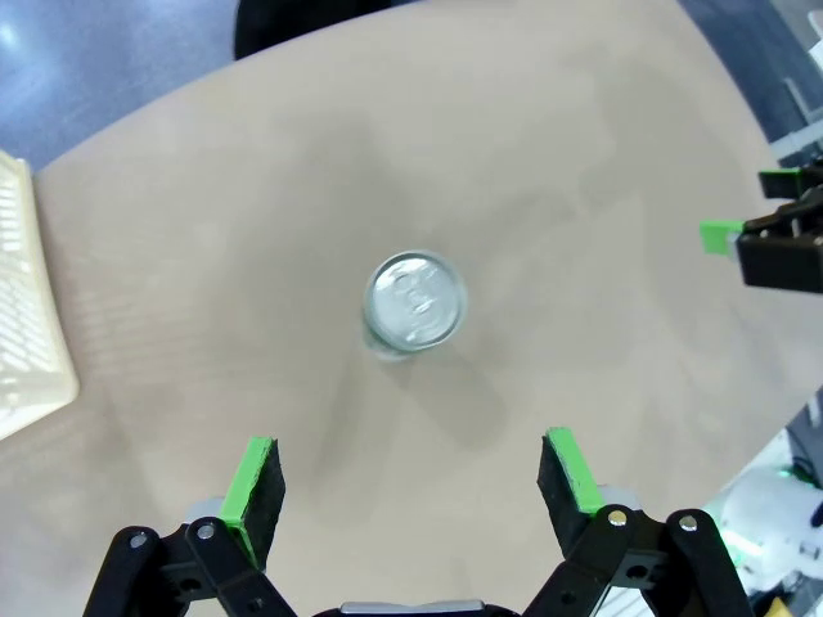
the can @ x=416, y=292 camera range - 24 centimetres
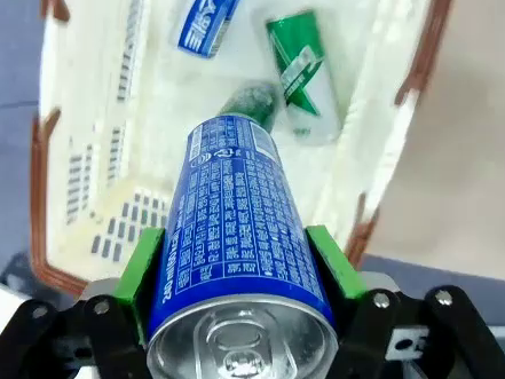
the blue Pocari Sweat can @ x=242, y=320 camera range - 10 centimetres
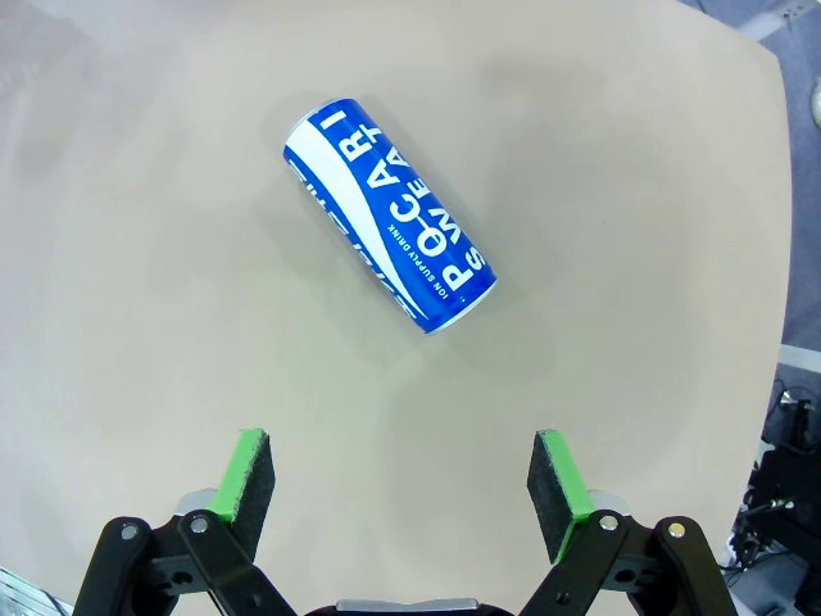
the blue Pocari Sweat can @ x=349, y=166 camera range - 22 centimetres
